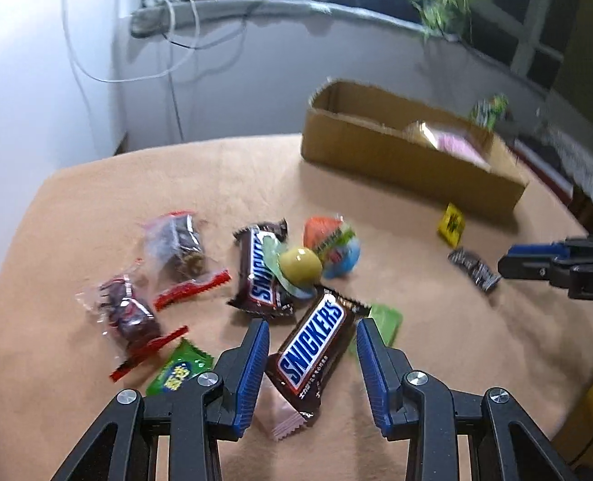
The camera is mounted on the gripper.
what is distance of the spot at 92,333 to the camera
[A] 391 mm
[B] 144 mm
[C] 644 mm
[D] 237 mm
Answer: B
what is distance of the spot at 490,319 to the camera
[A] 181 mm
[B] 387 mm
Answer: A
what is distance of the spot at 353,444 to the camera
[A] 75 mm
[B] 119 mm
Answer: B
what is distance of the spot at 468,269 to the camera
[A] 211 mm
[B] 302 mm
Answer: A
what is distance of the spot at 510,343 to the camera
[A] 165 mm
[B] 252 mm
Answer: A
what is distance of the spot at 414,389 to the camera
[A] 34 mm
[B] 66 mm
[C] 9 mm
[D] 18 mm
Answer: B
